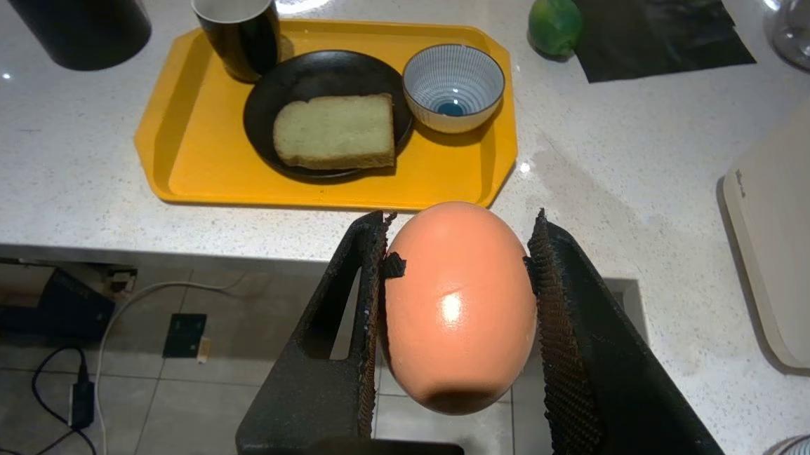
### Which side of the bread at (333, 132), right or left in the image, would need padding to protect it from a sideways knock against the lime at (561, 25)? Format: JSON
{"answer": "right"}

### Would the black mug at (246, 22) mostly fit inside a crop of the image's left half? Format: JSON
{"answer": "yes"}

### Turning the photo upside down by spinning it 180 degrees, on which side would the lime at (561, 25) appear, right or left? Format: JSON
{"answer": "left"}

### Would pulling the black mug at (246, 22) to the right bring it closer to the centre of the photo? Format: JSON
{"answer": "yes"}

